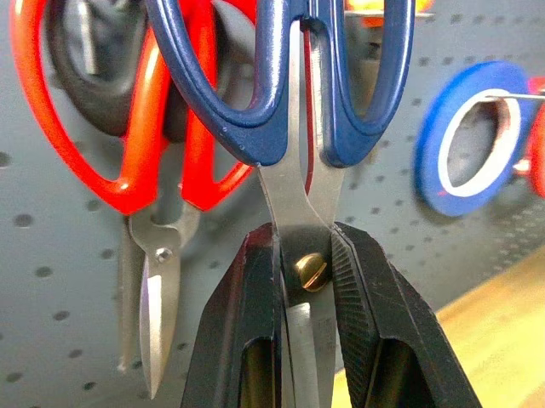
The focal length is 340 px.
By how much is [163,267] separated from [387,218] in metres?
0.164

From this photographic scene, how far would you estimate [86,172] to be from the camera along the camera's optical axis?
4.68 inches

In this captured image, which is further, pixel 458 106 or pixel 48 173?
pixel 458 106

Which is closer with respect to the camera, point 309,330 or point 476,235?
point 309,330

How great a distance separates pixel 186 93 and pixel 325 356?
8.0cm

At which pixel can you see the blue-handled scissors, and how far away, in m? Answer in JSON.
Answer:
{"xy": [294, 85], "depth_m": 0.083}

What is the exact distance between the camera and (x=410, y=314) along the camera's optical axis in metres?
0.065

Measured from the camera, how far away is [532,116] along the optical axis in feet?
0.830

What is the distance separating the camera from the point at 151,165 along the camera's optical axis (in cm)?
11.5

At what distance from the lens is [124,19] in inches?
4.24

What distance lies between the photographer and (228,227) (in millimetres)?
176

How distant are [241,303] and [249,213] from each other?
0.115 metres

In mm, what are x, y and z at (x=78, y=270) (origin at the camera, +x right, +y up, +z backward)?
(-82, -27, -142)

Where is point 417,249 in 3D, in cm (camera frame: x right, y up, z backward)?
(12.1, -3.5, -27.7)

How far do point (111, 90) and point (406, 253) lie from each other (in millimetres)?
240

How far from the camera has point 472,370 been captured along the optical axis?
11.83 inches

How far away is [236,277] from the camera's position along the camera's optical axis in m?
0.075

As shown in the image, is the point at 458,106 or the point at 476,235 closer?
the point at 458,106
